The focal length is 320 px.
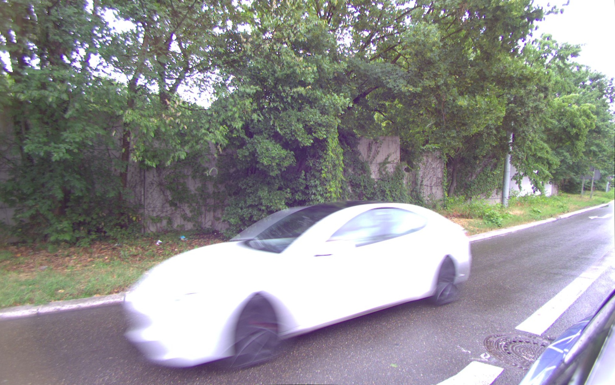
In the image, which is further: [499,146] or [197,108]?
[499,146]

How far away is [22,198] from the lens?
281 inches

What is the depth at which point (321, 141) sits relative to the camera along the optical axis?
8.08m

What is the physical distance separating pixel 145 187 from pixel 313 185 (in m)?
4.54

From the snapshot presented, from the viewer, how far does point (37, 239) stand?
7.05 metres

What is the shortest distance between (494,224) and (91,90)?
12.3 meters

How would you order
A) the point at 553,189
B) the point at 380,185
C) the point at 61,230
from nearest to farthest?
the point at 61,230
the point at 380,185
the point at 553,189

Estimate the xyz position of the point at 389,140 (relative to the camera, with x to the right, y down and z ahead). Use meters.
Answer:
(3.25, -1.75, 12.02)

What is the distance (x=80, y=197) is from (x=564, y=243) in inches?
499

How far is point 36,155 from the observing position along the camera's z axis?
18.4 ft

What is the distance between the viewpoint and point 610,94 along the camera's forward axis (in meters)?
31.0

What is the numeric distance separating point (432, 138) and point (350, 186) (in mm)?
3178

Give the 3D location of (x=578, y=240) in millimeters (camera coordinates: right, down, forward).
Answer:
(8184, 1472, 9439)

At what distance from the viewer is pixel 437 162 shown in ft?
51.1

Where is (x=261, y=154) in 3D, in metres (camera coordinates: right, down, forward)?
(-0.89, -0.70, 6.71)

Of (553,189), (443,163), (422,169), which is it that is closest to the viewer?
(422,169)

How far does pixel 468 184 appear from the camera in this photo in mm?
18958

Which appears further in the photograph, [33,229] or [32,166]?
[33,229]

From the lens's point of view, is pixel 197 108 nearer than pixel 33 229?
Yes

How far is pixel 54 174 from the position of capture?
6019 mm

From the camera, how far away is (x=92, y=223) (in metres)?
7.46

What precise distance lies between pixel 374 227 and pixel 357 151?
25.2 feet

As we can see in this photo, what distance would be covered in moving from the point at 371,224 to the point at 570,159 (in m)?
33.1
